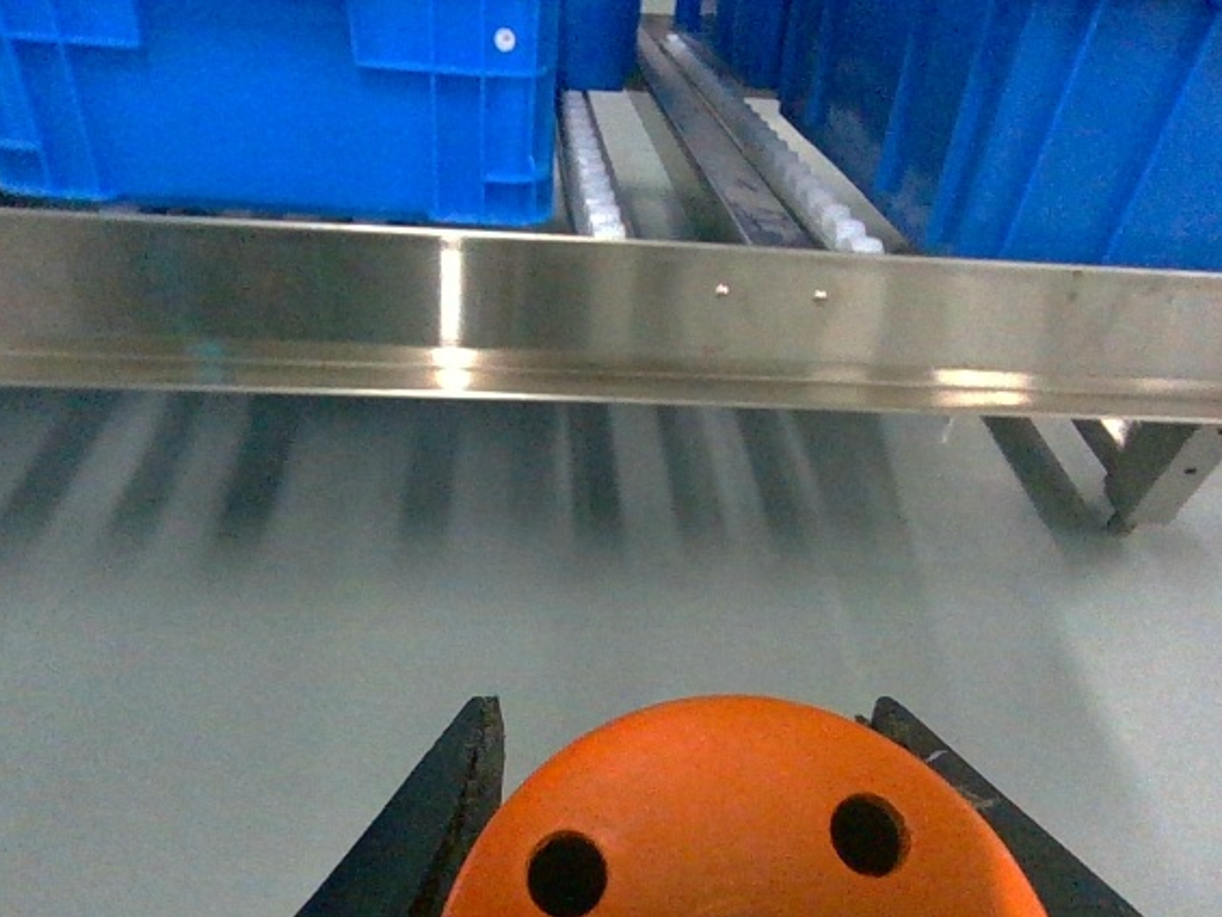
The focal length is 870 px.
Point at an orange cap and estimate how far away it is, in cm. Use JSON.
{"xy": [732, 864], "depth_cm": 6.4}
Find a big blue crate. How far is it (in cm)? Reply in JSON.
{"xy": [379, 109], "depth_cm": 49.0}
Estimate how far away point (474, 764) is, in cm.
9.6
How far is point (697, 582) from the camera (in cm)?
83.0
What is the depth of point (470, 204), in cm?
52.6
